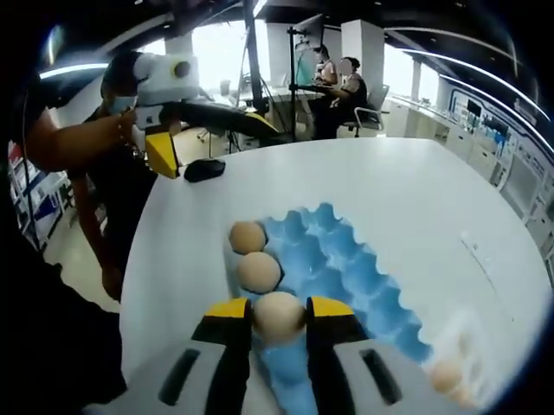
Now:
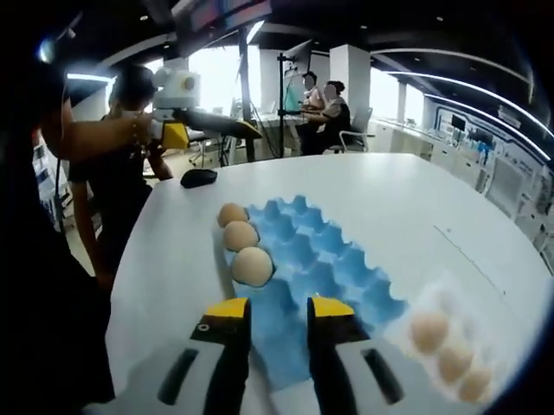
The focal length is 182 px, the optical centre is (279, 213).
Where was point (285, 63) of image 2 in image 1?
[295, 36]
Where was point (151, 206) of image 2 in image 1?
[154, 203]
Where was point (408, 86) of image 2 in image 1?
[422, 65]
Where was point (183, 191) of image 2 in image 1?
[187, 186]
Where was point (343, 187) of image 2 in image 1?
[368, 182]
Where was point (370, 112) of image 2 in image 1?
[385, 90]
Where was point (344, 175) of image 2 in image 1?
[368, 166]
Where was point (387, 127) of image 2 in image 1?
[402, 105]
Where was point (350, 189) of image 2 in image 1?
[375, 186]
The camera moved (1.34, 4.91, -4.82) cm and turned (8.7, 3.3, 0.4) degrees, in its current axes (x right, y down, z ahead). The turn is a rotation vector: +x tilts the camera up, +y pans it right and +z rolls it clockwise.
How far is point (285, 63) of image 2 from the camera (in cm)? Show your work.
Match in image 1: (295, 36)
Lens distortion: too large to triangulate
Estimated depth ≈ 140.1 cm
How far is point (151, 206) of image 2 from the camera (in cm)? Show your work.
Match in image 1: (154, 203)
Lens distortion: too large to triangulate
Estimated depth ≈ 35.0 cm
